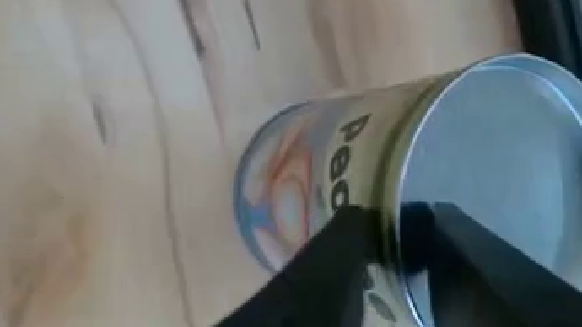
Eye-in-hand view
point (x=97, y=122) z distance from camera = 7 inches.
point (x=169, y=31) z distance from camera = 7 inches.
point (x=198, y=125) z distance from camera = 7 inches.
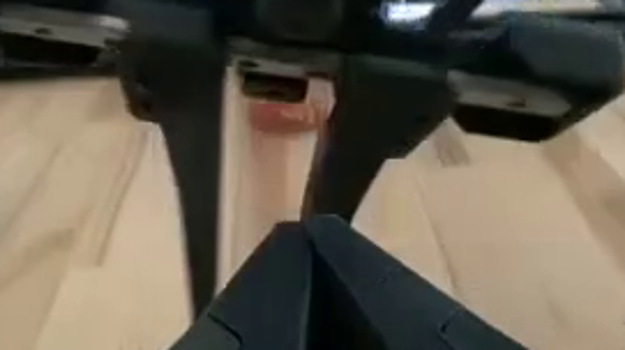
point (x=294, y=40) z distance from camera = 8 inches.
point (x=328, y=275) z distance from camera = 4 inches.
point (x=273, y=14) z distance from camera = 8 inches.
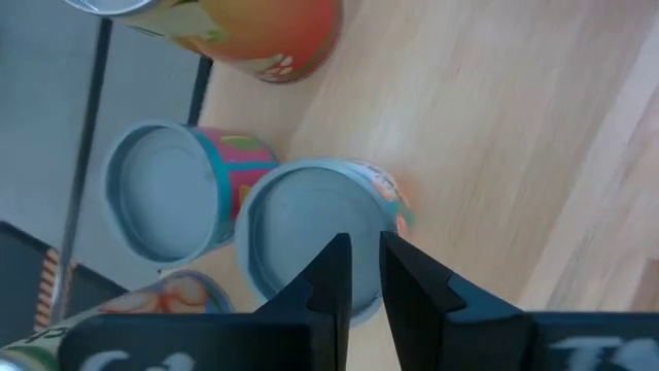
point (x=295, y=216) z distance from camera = 5 inches.
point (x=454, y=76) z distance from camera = 6 inches.
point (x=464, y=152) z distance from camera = 6 inches.
